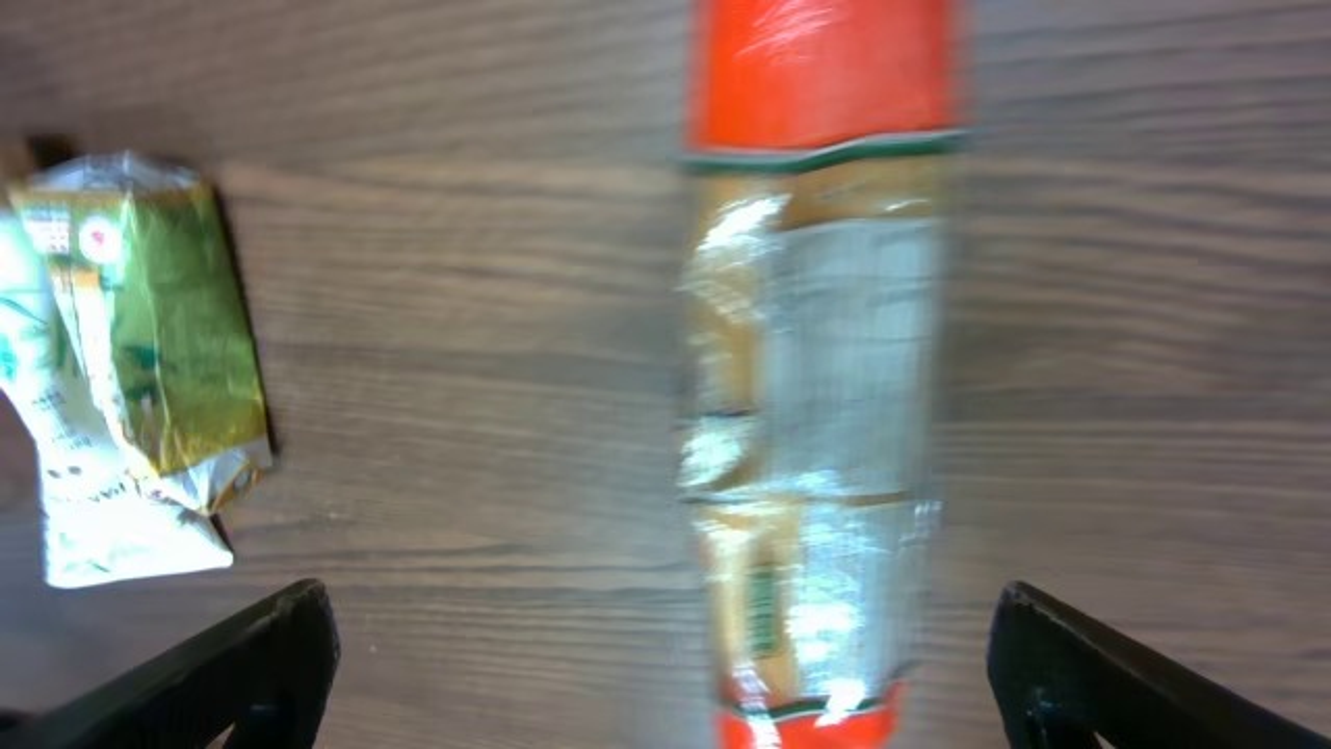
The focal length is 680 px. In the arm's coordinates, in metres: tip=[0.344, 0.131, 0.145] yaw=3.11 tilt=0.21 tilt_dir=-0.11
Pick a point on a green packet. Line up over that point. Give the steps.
Green packet: pixel (117, 211)
Spot straight below the gripper: (740, 348)
Gap right in the picture ≈ -0.215 m
Gap up in the picture ≈ 0.028 m
Picture right, in the arm's axes = (cos(yaw), sin(yaw)) = (cos(3.11), sin(3.11)) = (-1.000, 0.032)
Picture up, in the arm's axes = (-sin(yaw), cos(yaw)) = (-0.032, -1.000)
Move = gap right × picture right + gap up × picture up = -0.215 × (-1.000, 0.032) + 0.028 × (-0.032, -1.000) = (0.214, -0.035) m
Target = tip + move = (0.344, 0.131) + (0.214, -0.035) = (0.558, 0.096) m
Distance to move = √(0.214² + (-0.035)²) = 0.217 m
Lined up to begin with (within 0.02 m)? 0.217 ≥ 0.02, so no
